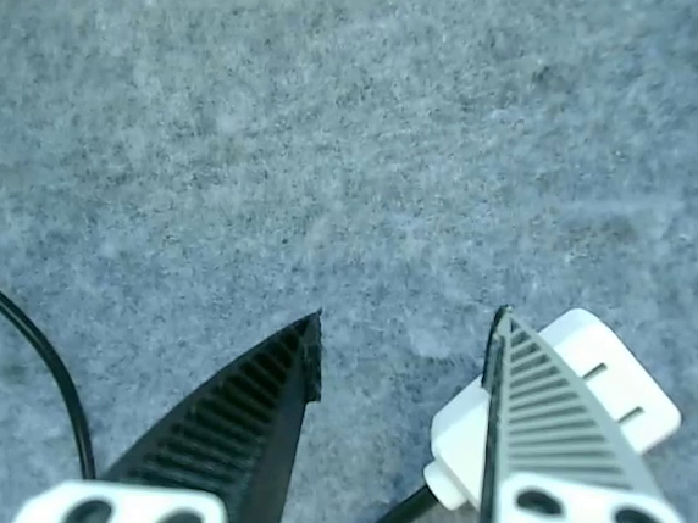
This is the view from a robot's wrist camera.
depth check: the white outlet socket located at (x=596, y=377) vs the point at (x=86, y=149), which is farther
Answer:
the point at (x=86, y=149)
